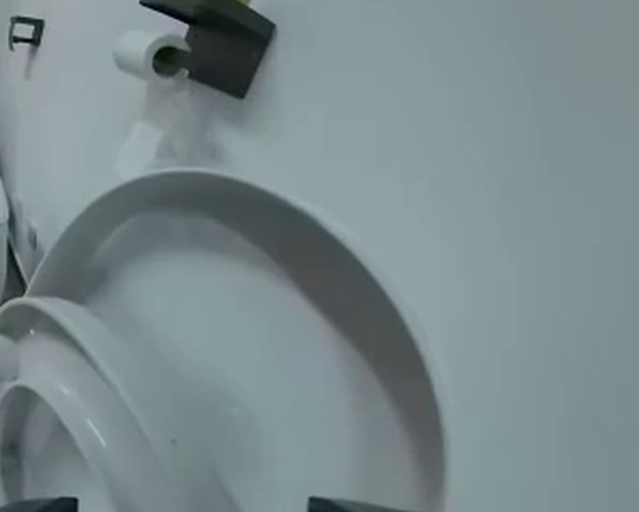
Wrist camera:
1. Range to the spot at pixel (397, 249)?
The estimated depth of the spot at pixel (397, 249) from the camera is 12.4in.
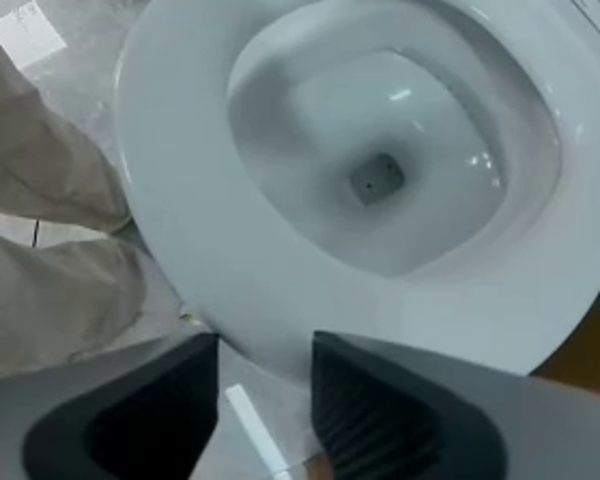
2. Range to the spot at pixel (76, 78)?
The estimated depth of the spot at pixel (76, 78) from the camera is 25.4in.
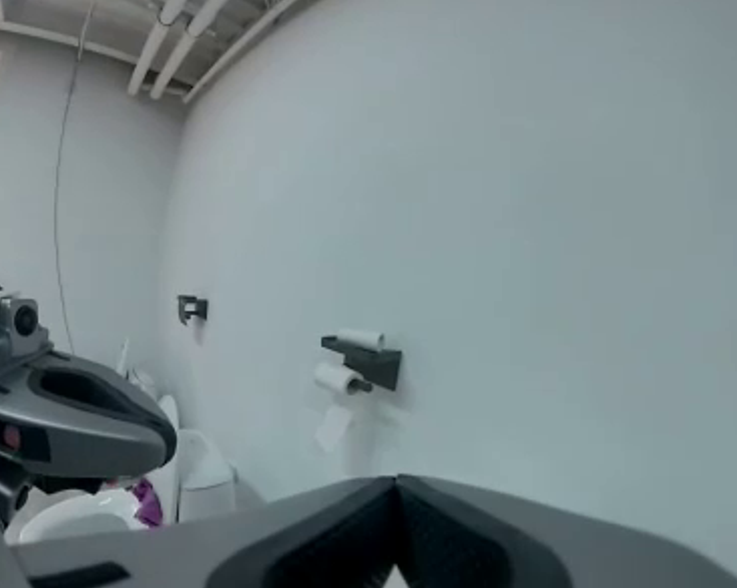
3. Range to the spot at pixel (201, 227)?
The estimated depth of the spot at pixel (201, 227) from the camera is 60.3in.
